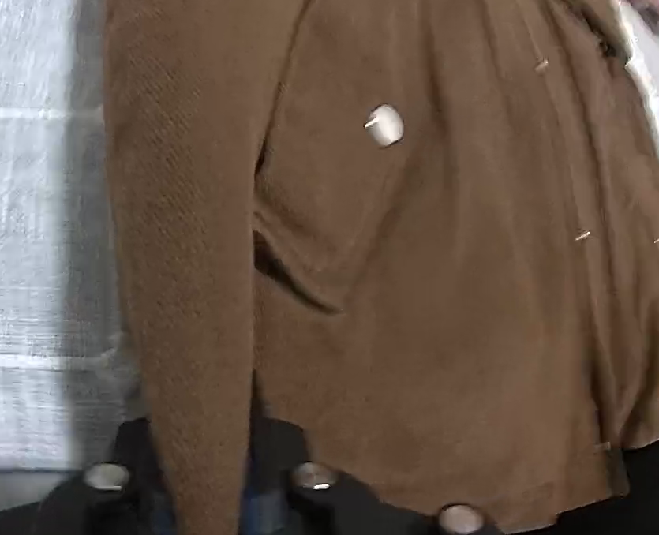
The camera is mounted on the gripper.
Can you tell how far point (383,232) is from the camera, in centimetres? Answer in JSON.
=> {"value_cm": 16.3}
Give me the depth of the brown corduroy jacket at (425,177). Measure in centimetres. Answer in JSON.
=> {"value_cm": 17.6}
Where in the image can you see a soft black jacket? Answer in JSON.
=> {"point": null}
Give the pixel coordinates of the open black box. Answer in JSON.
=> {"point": null}
